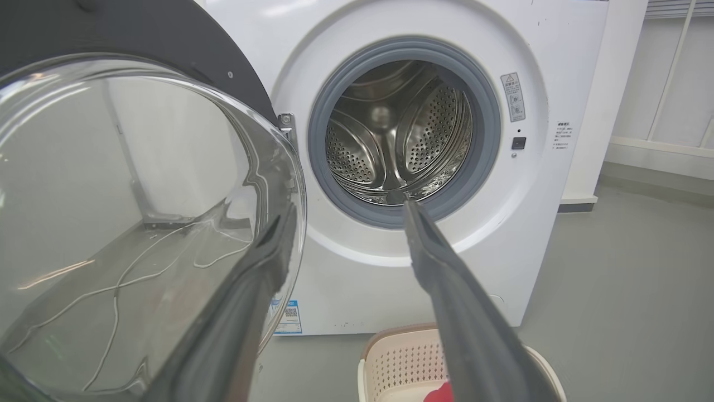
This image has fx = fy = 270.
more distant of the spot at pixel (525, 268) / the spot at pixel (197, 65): the spot at pixel (525, 268)
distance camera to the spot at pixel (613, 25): 0.902 meters
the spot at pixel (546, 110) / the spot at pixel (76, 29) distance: 0.587 meters
